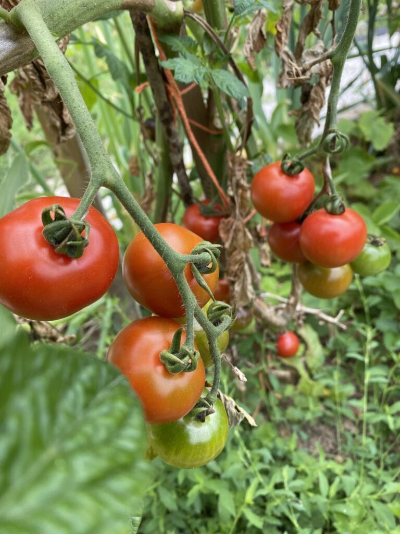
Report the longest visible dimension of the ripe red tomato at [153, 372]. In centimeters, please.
5.5
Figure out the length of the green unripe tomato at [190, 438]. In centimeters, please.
4.4
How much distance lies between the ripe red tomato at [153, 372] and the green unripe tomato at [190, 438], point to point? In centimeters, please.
5.6
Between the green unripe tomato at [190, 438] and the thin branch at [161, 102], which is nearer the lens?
green unripe tomato
